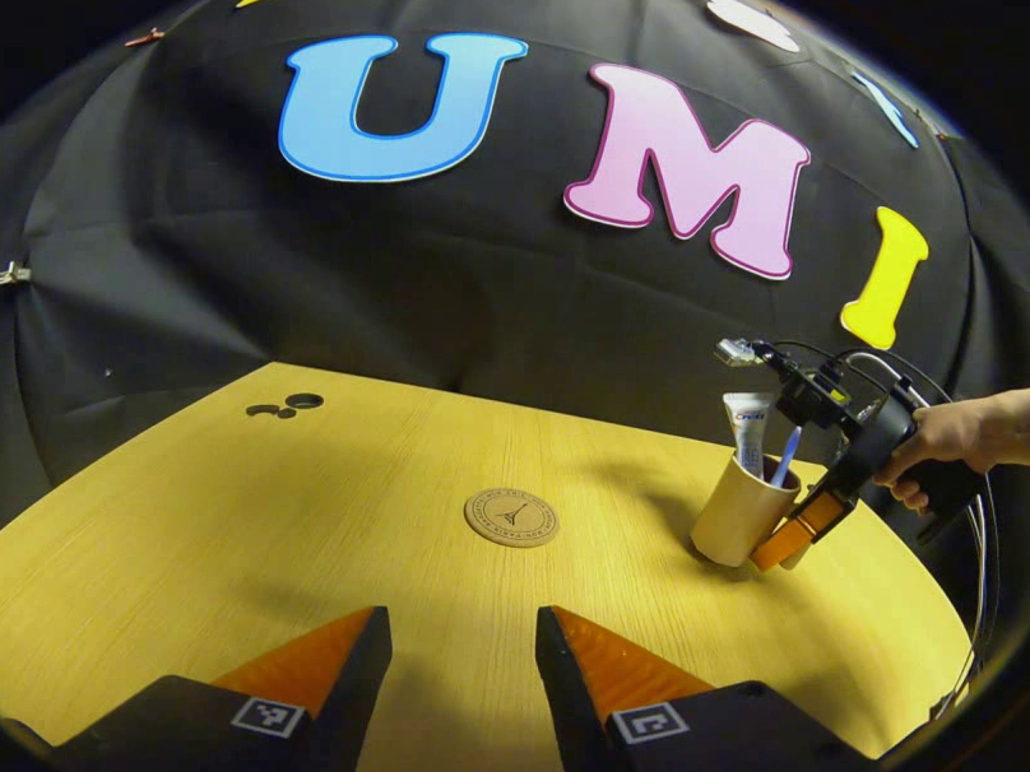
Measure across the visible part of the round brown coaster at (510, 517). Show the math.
Actual size ~ 9.2 cm
Edge pixels: (463, 508), (558, 527)
Size in the image = sqrt((558 - 463)**2 + (527 - 508)**2) = 97 px
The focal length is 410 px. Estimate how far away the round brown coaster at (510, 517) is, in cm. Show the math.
Depth = focal length * actual size / size in the image = 410 * 9.2 / 97 = 38.9 cm
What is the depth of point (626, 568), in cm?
32.5
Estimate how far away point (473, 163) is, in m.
0.397
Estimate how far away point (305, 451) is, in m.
0.418
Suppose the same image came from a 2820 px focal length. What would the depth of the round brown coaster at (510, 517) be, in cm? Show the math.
Depth = focal length * actual size / size in the image = 2820 * 9.2 / 97 = 267.5 cm
